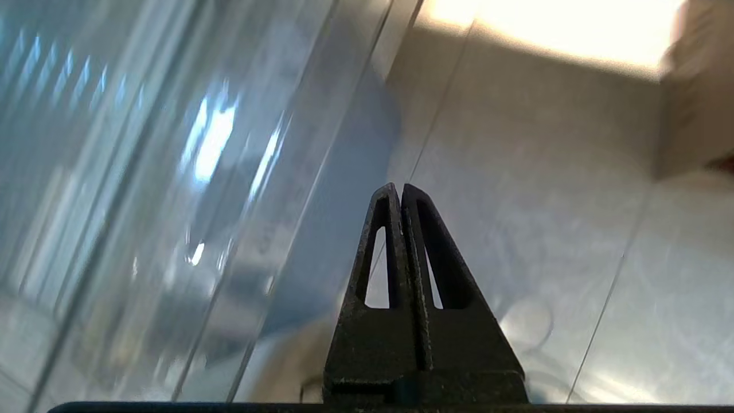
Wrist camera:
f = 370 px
| the surface at (102, 199) distance to camera (m) | 0.382 |
| the surface at (102, 199) distance from the surface at (226, 55) (m) | 0.199 |
| distance camera to the surface at (98, 201) (m) | 0.381 |
| measured depth of the surface at (166, 95) (m) | 0.387 |
| the surface at (226, 55) range from camera (m) | 0.385 |
| the surface at (4, 278) depth (from camera) (m) | 0.370 |
| 3D distance between the surface at (166, 95) and the surface at (4, 278) (m) | 0.246 |
